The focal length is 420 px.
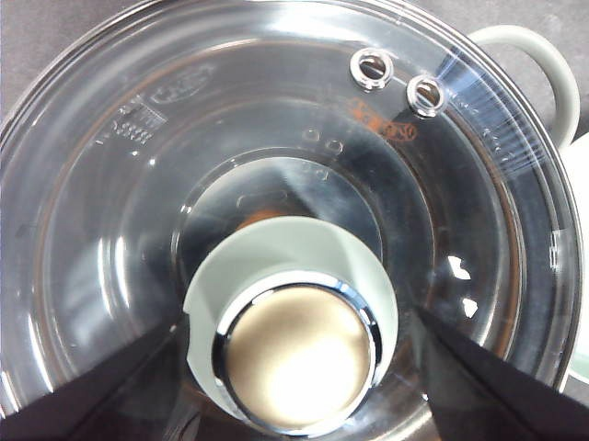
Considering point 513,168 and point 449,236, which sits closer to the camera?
point 513,168

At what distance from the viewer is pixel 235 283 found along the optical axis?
0.123 m

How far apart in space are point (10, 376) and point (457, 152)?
210 mm

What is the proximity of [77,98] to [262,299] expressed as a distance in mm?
109

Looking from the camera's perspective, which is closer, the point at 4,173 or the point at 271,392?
the point at 271,392

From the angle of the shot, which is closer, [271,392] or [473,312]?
[271,392]

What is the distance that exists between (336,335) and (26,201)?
13.1cm

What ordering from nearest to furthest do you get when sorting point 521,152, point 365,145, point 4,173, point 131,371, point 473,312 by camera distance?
point 131,371
point 4,173
point 521,152
point 473,312
point 365,145

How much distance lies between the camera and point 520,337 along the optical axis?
0.632 ft

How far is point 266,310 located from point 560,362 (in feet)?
0.480

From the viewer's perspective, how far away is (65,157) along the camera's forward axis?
6.53 inches

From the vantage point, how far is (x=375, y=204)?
0.870ft

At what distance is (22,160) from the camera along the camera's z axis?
0.504ft

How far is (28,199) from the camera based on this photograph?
0.161 metres

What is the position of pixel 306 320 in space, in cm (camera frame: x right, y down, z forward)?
(0.0, 2.7, 11.0)

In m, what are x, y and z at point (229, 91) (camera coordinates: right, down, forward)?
(-0.035, -0.058, 0.189)

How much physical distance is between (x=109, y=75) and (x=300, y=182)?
0.131 metres

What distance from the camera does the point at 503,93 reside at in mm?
164

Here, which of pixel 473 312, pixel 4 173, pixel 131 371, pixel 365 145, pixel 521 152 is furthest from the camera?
pixel 365 145

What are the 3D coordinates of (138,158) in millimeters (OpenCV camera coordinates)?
(-82, -30, 204)

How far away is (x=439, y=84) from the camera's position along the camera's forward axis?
0.501 ft

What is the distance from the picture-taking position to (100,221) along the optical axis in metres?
0.204

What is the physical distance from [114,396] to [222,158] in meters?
0.179
